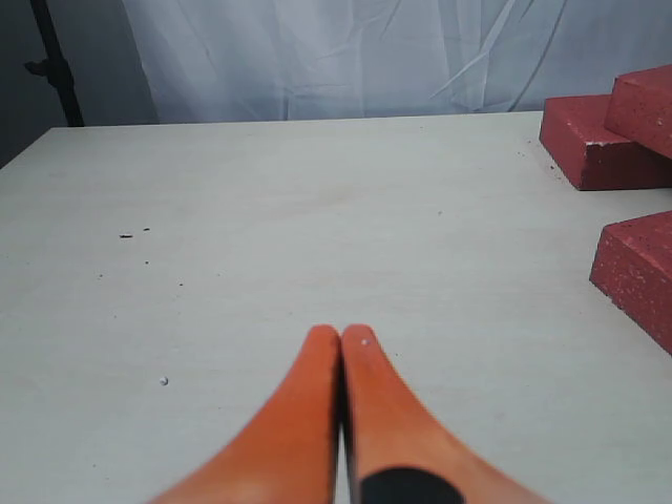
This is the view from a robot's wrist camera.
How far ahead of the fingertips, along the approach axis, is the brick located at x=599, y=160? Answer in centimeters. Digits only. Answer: 36.3
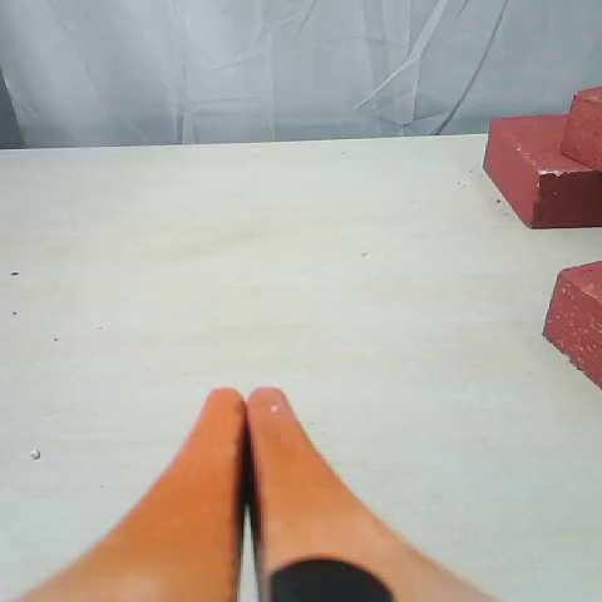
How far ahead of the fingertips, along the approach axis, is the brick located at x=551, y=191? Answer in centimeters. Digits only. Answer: 36.4
